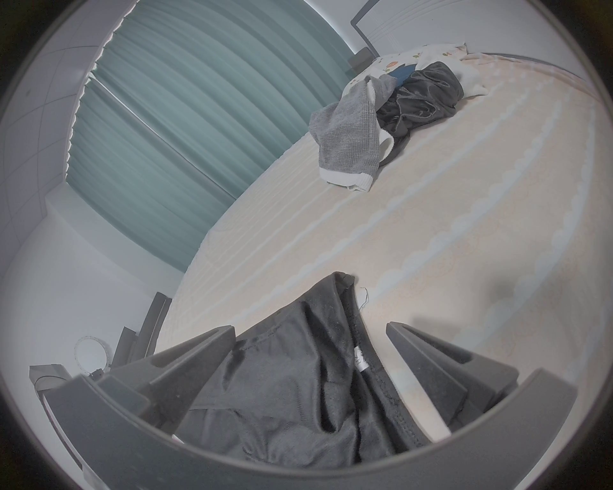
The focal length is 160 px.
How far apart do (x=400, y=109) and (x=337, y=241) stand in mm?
265

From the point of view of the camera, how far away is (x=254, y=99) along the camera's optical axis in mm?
1046

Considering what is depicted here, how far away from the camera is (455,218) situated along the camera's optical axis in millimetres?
123

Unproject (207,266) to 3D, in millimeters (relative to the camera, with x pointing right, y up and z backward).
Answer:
(-433, -93, -656)

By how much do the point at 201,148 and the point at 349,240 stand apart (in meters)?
1.667

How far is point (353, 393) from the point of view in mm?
99

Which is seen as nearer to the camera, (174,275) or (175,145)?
(175,145)

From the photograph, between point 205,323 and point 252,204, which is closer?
point 205,323

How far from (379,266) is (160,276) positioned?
2.720m

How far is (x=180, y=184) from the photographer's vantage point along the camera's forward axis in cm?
135.8

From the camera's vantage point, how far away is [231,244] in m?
0.562

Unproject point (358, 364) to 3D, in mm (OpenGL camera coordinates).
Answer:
(43, -98, -114)

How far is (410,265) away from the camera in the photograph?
5.32 inches

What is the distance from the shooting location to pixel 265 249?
349mm

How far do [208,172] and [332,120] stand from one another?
154.6 cm

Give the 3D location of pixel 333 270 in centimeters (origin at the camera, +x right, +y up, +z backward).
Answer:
(3.2, -3.0, -19.4)

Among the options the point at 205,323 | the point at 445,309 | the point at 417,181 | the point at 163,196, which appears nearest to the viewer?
the point at 445,309

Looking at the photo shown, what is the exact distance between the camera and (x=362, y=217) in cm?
21.0

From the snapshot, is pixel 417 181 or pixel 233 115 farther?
pixel 233 115

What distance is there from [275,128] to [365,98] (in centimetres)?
135.4

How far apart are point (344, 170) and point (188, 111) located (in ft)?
5.421

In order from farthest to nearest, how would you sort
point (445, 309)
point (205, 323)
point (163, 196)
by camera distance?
point (163, 196), point (205, 323), point (445, 309)

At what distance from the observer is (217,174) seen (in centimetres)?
139.4
